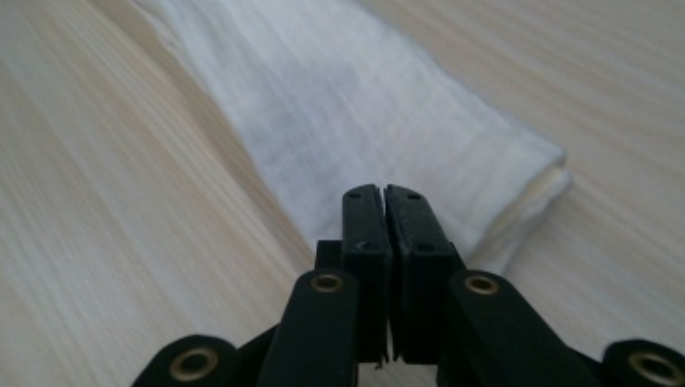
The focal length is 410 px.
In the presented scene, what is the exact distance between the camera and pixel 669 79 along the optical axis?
0.15m

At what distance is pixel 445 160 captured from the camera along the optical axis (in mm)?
113

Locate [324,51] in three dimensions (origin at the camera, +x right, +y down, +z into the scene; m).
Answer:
(-0.007, -0.055, 0.155)

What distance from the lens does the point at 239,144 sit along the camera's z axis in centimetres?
14.5

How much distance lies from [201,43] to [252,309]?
109 millimetres

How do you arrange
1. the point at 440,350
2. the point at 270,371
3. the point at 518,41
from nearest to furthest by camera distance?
1. the point at 270,371
2. the point at 440,350
3. the point at 518,41

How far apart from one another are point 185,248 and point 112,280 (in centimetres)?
2.4

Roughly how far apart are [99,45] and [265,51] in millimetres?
82

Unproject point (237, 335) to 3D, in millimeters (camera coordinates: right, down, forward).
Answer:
(-30, 41, 117)

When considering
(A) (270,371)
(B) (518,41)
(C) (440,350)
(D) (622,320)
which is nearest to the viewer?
(A) (270,371)

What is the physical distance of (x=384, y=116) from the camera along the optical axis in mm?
129

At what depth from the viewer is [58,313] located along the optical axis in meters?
0.12

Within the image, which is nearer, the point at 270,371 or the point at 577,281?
the point at 270,371

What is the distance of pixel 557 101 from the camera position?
0.15 meters

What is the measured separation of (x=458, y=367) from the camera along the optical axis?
0.214 feet

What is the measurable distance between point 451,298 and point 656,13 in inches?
6.98

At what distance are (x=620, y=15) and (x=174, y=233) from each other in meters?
0.20

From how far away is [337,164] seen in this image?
4.75 inches

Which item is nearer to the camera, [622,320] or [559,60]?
[622,320]

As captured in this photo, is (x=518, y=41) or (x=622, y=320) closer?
(x=622, y=320)

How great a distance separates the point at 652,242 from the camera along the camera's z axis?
0.12 m

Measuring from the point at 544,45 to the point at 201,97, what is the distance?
0.14 m

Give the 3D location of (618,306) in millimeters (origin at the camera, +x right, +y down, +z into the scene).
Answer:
(78, 32, 115)
